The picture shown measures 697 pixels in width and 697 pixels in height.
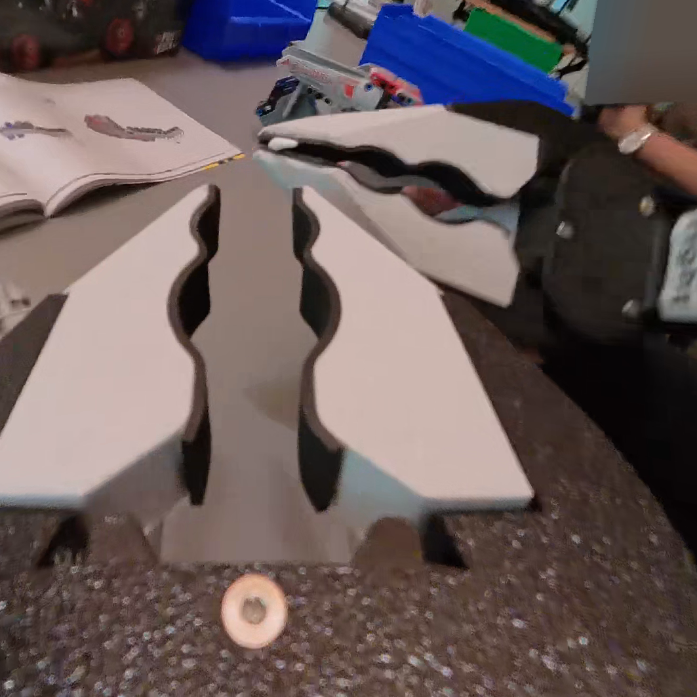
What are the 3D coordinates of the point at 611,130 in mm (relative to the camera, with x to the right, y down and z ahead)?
(518, -455, 1099)

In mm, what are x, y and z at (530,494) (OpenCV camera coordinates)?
(21, 16, 74)

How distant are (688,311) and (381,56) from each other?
616mm

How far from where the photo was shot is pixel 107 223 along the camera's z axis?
0.888ft

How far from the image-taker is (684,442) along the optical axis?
0.34m

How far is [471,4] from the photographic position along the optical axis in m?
2.58

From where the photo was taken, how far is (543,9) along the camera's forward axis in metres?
2.48

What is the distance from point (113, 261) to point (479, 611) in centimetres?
8.0

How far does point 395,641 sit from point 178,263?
0.232 ft

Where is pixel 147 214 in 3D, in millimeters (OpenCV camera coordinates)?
(-121, -83, 293)

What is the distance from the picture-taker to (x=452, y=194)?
0.653 ft

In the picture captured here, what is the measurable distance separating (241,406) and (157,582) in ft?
0.61

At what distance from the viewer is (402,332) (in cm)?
9.2

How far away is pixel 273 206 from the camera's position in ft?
1.21

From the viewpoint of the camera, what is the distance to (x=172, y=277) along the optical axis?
95 millimetres

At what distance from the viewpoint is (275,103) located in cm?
40.9
